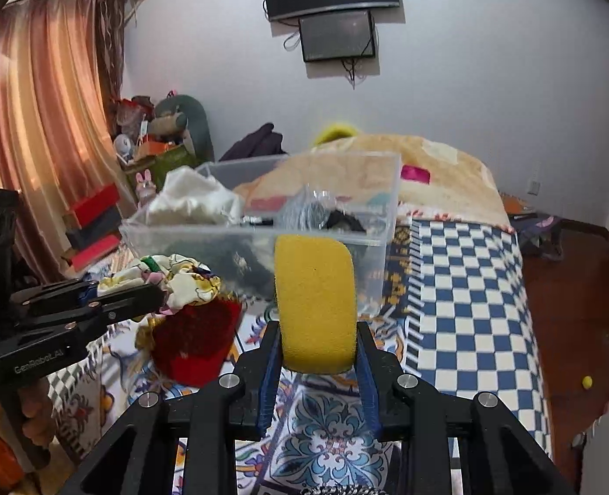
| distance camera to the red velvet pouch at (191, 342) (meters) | 0.189 |
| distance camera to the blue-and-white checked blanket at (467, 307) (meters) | 0.180 |
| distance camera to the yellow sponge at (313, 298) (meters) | 0.113 |
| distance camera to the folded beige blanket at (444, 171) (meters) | 0.681 |
